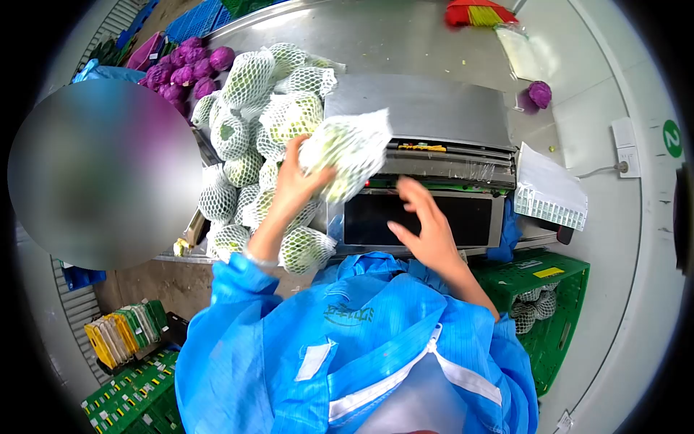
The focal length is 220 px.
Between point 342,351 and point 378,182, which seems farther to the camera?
point 378,182

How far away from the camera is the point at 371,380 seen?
5.55 inches

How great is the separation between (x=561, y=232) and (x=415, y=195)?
57.6cm

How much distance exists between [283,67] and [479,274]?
85.7 cm

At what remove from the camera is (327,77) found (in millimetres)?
464

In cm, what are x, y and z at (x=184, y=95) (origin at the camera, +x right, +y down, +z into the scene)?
(-72.7, -53.8, 64.7)

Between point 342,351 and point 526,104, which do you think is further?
point 526,104

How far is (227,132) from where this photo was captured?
1.581 ft

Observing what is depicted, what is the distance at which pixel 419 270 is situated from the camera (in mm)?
479

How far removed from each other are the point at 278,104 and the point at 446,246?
0.479 metres

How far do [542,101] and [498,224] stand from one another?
0.544 metres

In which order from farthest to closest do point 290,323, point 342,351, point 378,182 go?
point 378,182, point 290,323, point 342,351

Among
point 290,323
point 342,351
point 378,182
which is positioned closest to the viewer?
point 342,351

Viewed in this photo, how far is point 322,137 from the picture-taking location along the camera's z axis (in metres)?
0.295

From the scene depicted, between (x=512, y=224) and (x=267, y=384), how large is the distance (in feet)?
2.400

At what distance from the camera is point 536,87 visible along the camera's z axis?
0.484m

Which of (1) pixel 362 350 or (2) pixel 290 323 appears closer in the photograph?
(1) pixel 362 350

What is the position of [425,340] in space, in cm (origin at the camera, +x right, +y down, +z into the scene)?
(6.6, 10.8, 16.9)

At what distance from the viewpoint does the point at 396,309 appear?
0.211m

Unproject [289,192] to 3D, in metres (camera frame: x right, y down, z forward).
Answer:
(-0.095, -0.041, 0.331)

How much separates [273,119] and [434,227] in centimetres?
43.1

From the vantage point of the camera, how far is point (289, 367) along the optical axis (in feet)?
0.577

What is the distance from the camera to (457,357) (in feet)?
0.513
